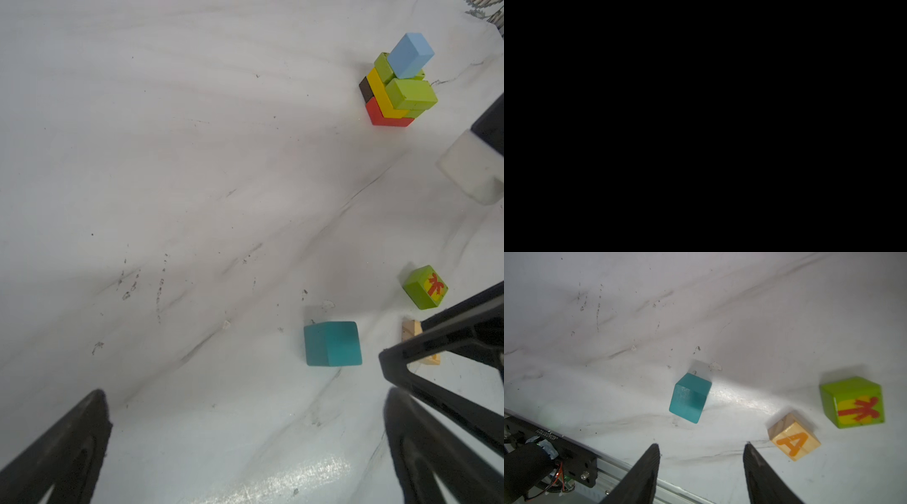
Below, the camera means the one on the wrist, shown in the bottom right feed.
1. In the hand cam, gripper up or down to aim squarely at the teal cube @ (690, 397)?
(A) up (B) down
(A)
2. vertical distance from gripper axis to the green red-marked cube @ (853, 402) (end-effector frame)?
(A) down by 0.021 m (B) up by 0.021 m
(B)
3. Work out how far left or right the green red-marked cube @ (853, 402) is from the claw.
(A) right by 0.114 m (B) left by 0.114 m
(A)
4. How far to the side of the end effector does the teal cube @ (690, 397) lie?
Left by 0.007 m
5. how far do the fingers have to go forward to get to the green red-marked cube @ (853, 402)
0.020 m
